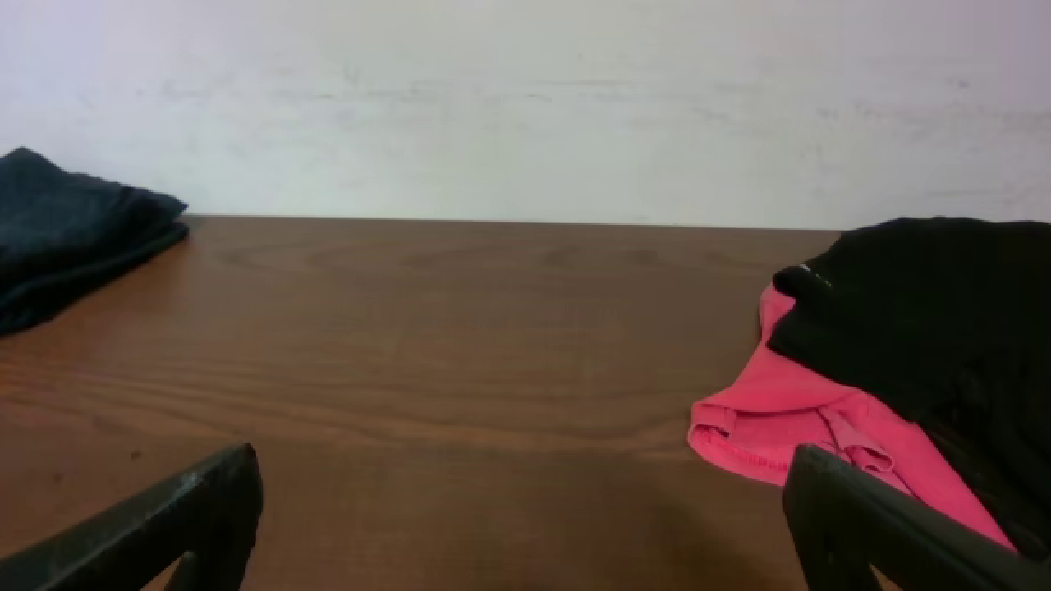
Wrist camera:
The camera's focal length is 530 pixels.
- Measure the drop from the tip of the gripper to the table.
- ~174 millimetres
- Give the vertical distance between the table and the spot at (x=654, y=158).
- ~81 millimetres
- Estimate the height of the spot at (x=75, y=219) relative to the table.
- ~51 millimetres
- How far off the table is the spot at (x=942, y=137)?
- ~108 millimetres
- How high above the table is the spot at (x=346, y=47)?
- ~186 millimetres
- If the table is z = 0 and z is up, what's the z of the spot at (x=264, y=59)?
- ~174 millimetres
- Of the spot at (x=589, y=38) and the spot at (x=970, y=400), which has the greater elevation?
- the spot at (x=589, y=38)
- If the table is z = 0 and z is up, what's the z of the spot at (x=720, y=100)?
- ~140 millimetres
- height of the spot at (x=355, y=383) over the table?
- ~0 millimetres
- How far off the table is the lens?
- ~254 millimetres
